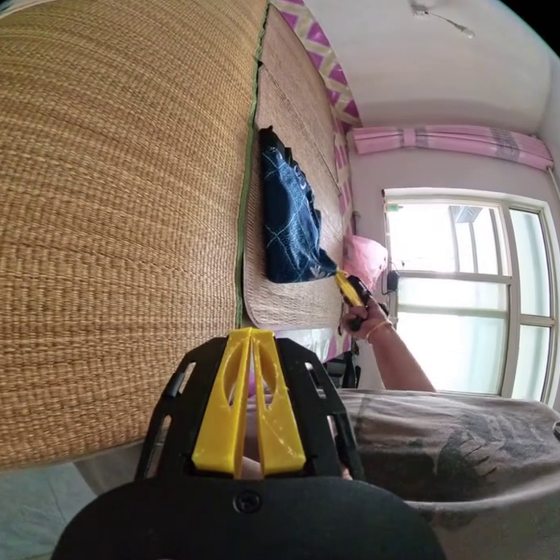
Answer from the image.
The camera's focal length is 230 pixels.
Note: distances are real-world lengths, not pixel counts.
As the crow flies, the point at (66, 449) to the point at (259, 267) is 41.9 cm.
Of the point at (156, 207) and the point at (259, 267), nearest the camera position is the point at (156, 207).
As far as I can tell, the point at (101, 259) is 17.4 cm from the camera.
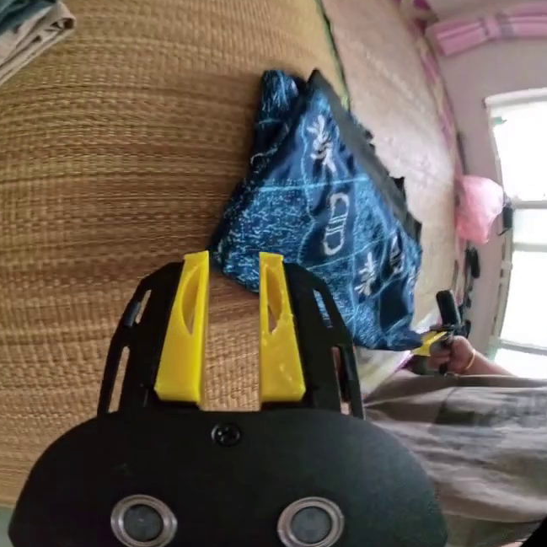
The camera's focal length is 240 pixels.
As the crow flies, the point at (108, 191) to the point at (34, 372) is 17.5 cm.
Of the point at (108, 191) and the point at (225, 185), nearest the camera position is the point at (108, 191).
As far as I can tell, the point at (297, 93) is 23.5 cm from the camera.
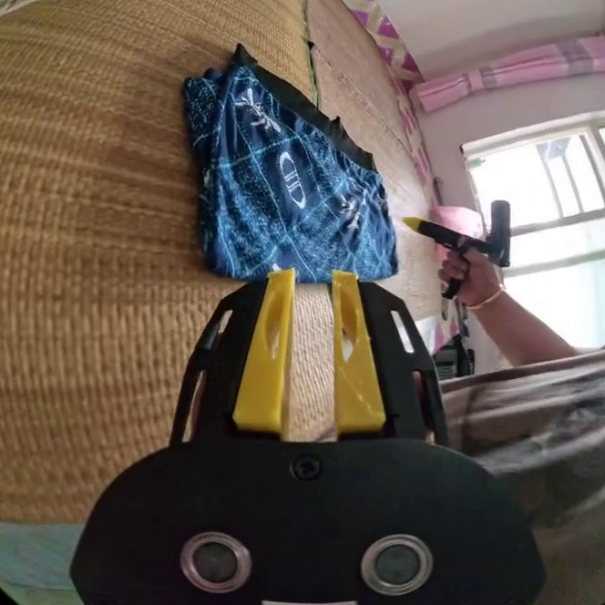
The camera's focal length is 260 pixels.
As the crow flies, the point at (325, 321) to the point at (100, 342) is 30.0 cm.
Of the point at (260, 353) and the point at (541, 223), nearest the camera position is the point at (260, 353).
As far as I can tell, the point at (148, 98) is 18.8 cm from the camera.
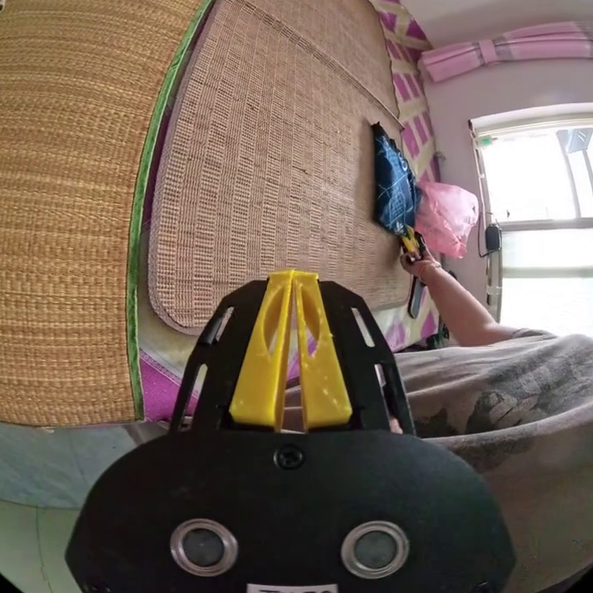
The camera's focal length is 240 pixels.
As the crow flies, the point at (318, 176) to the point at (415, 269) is 41.9 cm.
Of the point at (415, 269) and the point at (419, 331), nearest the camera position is the point at (415, 269).
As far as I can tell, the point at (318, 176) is 49.9 cm from the camera.
